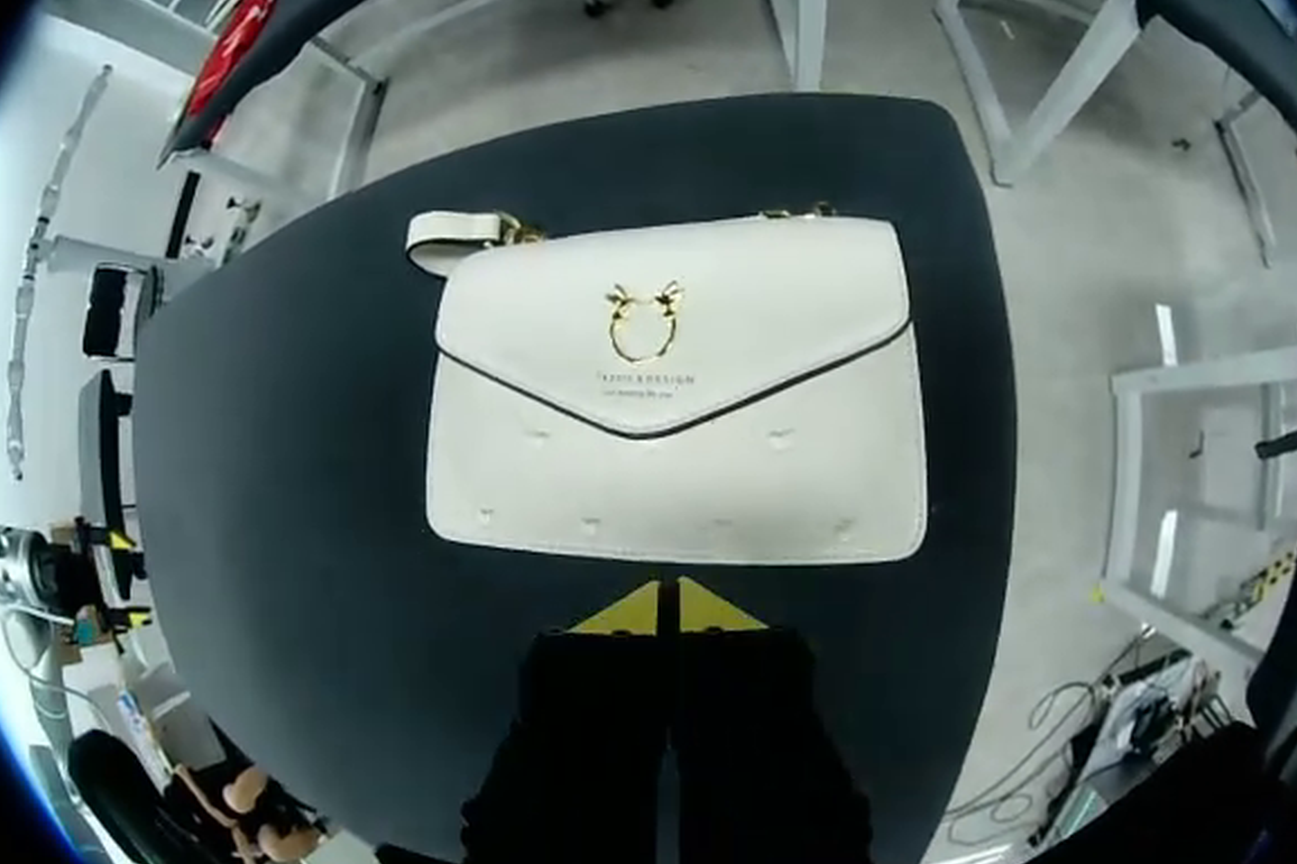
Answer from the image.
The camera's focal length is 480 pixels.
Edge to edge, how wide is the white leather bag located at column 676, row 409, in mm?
125
